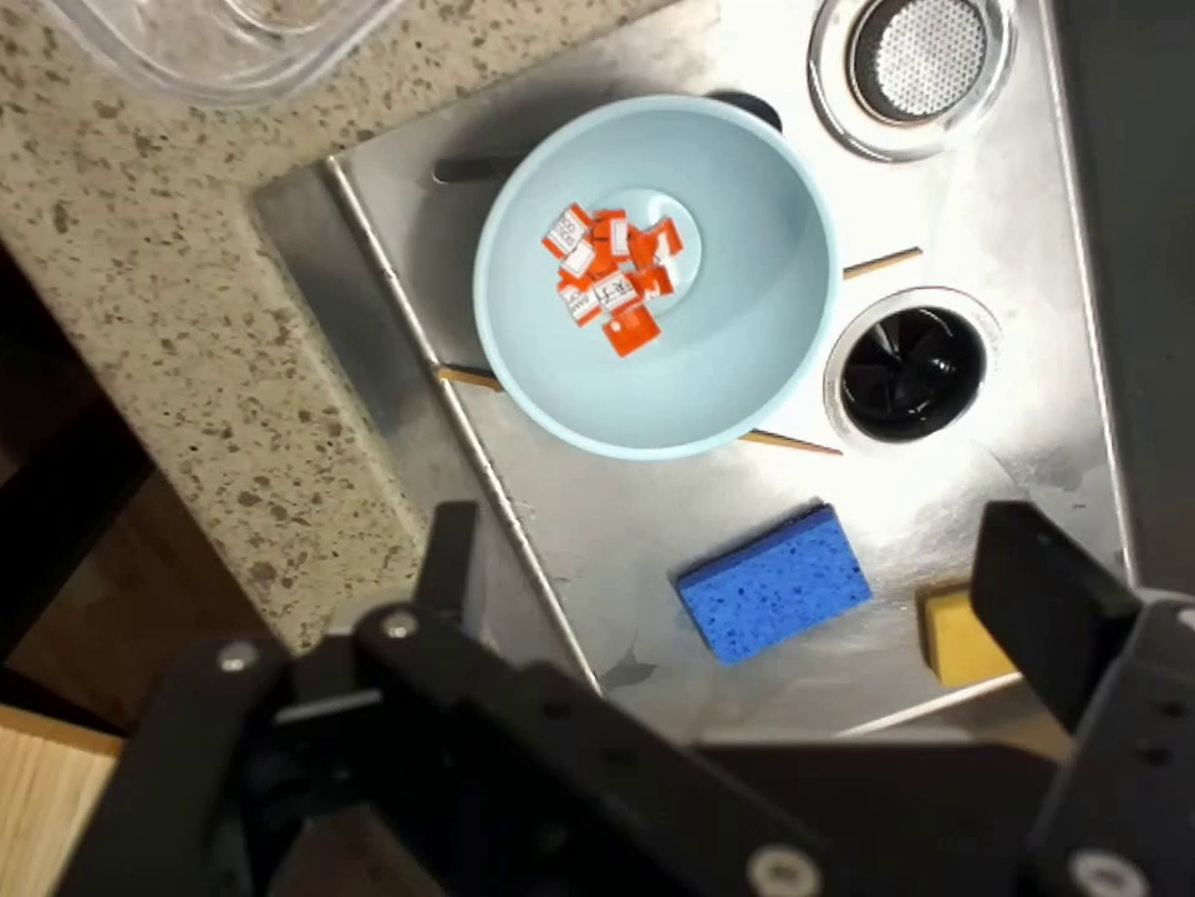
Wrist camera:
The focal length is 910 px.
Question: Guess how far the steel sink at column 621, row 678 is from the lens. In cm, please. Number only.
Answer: 65.0

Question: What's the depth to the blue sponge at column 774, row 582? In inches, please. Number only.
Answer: 24.0

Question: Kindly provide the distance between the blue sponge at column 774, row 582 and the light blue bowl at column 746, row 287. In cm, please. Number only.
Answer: 21.3

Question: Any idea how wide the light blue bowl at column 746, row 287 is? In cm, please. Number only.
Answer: 17.7

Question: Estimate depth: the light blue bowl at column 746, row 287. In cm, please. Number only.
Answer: 50.1

